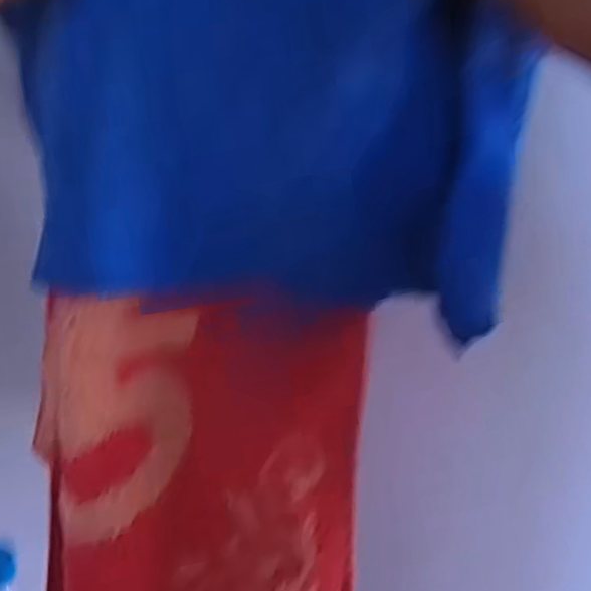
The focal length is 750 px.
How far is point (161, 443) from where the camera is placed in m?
0.291

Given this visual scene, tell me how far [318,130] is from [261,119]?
0.78 inches

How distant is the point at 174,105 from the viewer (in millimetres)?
243

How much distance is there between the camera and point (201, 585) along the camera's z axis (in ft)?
1.026

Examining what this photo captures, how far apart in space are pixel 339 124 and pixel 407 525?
616 mm

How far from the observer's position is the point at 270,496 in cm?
29.3

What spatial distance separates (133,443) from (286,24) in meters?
0.163

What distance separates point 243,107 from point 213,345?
10.3cm

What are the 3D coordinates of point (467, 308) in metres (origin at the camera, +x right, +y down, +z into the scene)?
(0.057, 0.004, 0.252)

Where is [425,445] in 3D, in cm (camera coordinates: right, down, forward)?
(13.2, 15.4, 77.6)

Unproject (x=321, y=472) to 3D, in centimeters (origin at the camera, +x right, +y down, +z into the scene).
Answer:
(1.0, 7.0, 29.7)

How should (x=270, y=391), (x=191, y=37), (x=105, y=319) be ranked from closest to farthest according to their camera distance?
1. (x=191, y=37)
2. (x=105, y=319)
3. (x=270, y=391)

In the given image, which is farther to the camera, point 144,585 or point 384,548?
point 384,548

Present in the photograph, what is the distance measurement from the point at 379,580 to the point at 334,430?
0.561 metres

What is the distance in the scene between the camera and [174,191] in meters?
0.249

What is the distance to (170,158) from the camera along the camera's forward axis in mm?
247

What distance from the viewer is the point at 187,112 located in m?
0.245

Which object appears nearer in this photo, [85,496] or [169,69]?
[169,69]

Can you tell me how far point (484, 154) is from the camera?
0.825 ft

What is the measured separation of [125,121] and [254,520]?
16.2cm

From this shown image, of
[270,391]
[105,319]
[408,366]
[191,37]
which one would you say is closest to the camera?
[191,37]

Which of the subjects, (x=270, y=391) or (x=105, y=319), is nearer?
(x=105, y=319)

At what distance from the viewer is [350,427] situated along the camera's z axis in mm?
295
